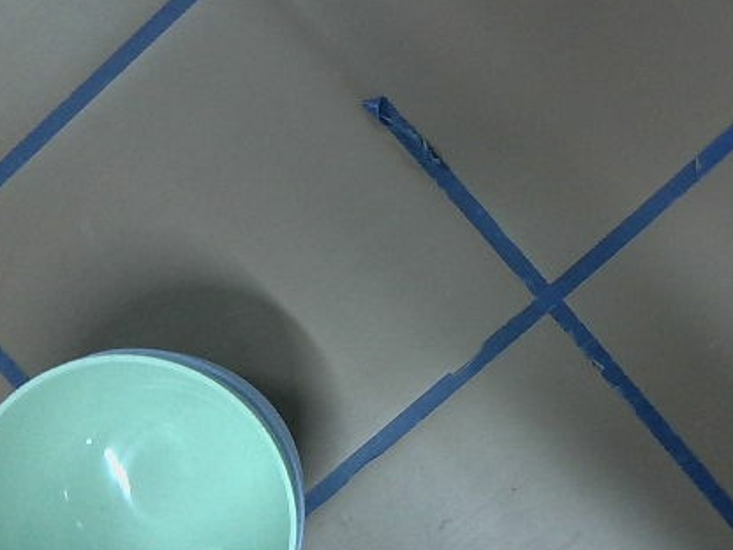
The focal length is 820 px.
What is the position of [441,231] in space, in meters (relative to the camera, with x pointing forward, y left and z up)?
(0.422, -0.039, 0.022)

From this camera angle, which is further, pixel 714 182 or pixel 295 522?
pixel 714 182

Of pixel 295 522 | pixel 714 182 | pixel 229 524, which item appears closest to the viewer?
pixel 295 522

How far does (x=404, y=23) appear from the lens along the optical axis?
1.373 ft

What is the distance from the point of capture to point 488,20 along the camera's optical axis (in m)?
0.413

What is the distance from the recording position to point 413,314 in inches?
16.78

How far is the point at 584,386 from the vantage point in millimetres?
417

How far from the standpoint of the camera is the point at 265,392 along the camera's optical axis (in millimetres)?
438

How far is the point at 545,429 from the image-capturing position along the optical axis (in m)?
0.421

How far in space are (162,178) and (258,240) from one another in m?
0.059

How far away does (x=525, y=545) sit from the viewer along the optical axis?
1.396 feet

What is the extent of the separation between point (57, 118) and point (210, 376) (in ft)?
0.574

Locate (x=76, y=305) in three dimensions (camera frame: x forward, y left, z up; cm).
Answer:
(44.8, 15.2, -1.6)

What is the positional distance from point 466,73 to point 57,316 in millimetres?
250

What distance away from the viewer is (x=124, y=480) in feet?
1.435

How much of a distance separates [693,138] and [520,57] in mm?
97

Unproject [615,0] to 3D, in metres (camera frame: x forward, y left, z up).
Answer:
(0.404, -0.126, 0.139)

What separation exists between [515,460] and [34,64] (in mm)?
325

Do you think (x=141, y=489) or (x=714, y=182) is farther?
(x=141, y=489)

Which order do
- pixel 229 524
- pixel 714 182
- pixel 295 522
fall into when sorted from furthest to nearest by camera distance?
1. pixel 229 524
2. pixel 714 182
3. pixel 295 522

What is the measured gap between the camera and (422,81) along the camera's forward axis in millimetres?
419

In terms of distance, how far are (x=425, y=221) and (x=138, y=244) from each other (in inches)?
5.96
